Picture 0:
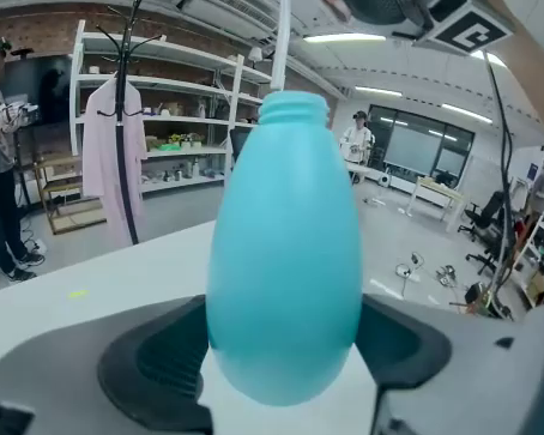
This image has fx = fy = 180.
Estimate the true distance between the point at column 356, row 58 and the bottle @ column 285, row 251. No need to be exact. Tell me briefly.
Around 474 centimeters.
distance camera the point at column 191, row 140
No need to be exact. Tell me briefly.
Around 242 centimeters.
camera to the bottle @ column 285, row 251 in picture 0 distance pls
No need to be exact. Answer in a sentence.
The bottle @ column 285, row 251 in picture 0 sits about 5 centimeters away.
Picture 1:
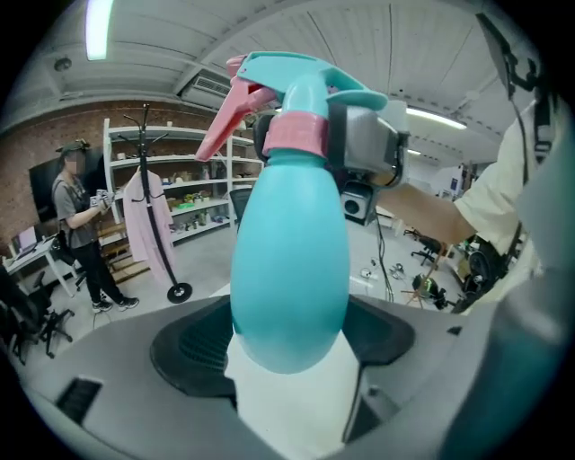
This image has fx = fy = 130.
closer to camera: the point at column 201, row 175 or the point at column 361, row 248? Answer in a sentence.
That's the point at column 201, row 175.
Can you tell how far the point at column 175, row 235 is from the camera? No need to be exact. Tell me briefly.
About 196 centimeters.
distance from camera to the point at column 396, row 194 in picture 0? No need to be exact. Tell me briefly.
Around 466 centimeters.
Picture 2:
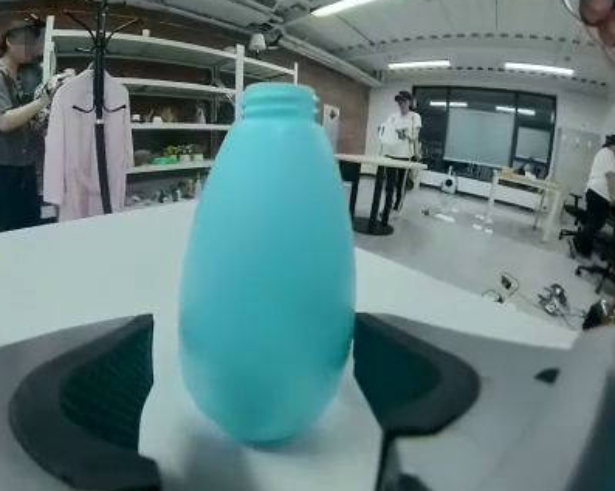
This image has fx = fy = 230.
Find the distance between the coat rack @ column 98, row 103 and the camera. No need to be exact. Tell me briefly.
Roughly 70 centimeters from the viewpoint.
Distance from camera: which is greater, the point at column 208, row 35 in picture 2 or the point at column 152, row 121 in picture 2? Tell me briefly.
Farther: the point at column 208, row 35 in picture 2
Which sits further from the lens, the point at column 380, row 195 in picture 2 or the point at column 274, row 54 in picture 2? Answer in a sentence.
The point at column 274, row 54 in picture 2, it's more distant.
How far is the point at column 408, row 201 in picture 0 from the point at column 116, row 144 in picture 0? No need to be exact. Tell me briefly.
Approximately 576 centimeters.
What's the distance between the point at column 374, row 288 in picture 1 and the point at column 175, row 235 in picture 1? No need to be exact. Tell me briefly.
319 centimeters or so.
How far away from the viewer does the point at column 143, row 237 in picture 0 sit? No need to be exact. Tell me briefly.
Roughly 153 centimeters from the viewpoint.
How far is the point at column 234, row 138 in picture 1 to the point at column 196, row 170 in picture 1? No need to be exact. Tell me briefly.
104 centimeters
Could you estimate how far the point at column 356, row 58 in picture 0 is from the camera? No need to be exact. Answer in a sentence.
I'd say 282 centimeters.
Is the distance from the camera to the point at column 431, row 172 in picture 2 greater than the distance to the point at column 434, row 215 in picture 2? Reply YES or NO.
YES
